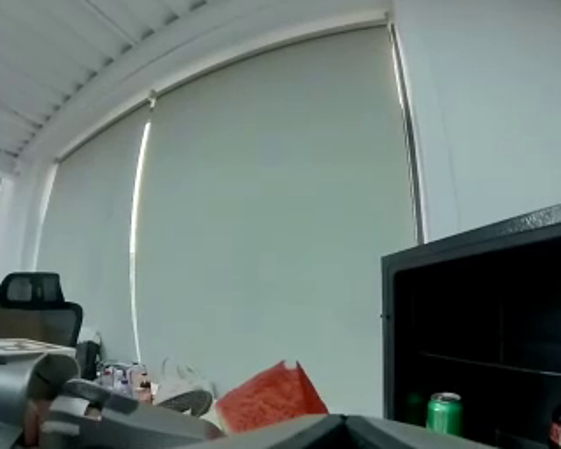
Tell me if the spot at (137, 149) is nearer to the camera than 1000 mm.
No
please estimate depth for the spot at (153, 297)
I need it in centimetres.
148.6
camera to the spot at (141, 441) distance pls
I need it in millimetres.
114
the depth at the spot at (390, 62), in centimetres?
119.6
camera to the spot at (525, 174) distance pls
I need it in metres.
0.648
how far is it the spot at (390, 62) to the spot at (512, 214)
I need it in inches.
38.6
